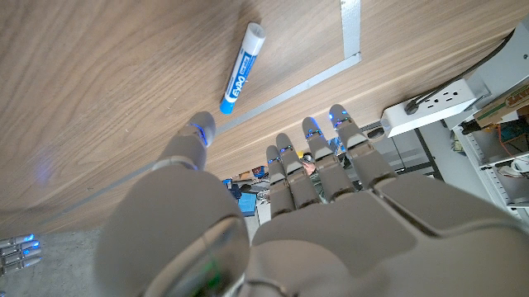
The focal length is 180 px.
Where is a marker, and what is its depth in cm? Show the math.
Position in the image: (240, 68)
Edge pixels: (227, 114), (259, 24)
Size in the image = √((259 - 227)² + (114 - 24)²) = 96 px
Physical size ≈ 11.8 cm
Depth = focal length · physical size / size in the image = 180 · 11.8 / 96 = 22.1 cm
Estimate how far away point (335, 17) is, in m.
0.189
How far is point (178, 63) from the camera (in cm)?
19.8
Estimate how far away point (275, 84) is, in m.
0.260
